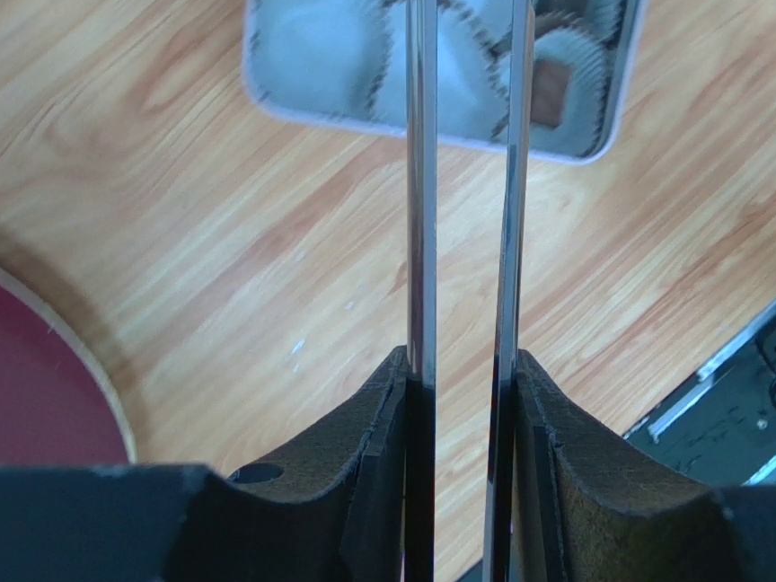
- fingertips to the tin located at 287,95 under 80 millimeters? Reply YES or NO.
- NO
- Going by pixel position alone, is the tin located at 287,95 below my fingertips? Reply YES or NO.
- NO
